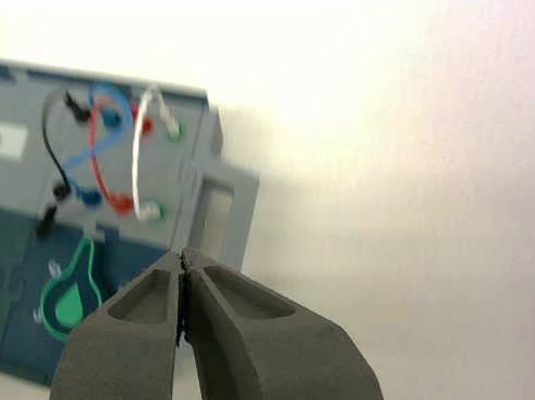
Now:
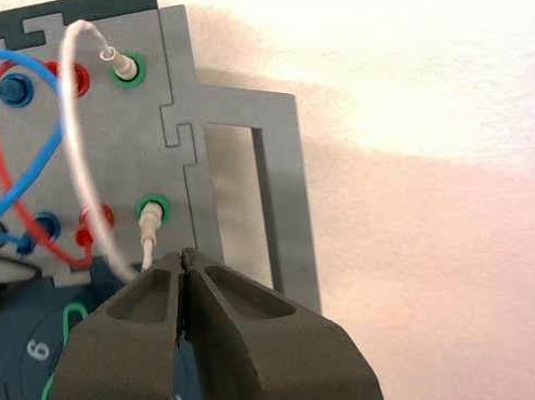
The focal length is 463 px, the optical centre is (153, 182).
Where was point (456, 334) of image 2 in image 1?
[375, 162]
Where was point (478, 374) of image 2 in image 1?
[404, 190]
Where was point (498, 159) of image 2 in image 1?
[358, 36]
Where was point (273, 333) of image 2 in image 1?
on the gripper
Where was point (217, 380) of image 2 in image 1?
on the gripper
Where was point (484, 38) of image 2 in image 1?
out of view
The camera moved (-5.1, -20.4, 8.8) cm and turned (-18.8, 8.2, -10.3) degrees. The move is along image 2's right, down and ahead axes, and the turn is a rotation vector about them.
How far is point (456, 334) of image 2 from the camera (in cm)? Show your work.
Same point in image 1: (375, 162)
Lens distortion: small
With the camera's turn undone = (375, 162) rotated by (18.8, -8.2, 10.3) degrees = (321, 44)
Disparity in y = 44 − 334 = -290 px
Pixels from centre = 44 − 182 = -138 px
Depth = (focal length × move down − pixels from centre × move ahead) ÷ disparity = (463 × (-20.4) − (-138) × 8.8) ÷ (-290) = (-9445.2 − (-1214.4)) ÷ (-290) = -8230.8 ÷ (-290) = 28.4 cm
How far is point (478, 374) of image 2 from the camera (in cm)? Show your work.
Same point in image 1: (404, 190)
Lens distortion: small
With the camera's turn undone = (404, 190) rotated by (18.8, -8.2, 10.3) degrees = (339, 77)
Disparity in y = 77 − 374 = -297 px
Pixels from centre = 77 − 182 = -105 px
Depth = (focal length × move down − pixels from centre × move ahead) ÷ disparity = (463 × (-20.4) − (-105) × 8.8) ÷ (-297) = (-9445.2 − (-924)) ÷ (-297) = -8521.2 ÷ (-297) = 28.7 cm
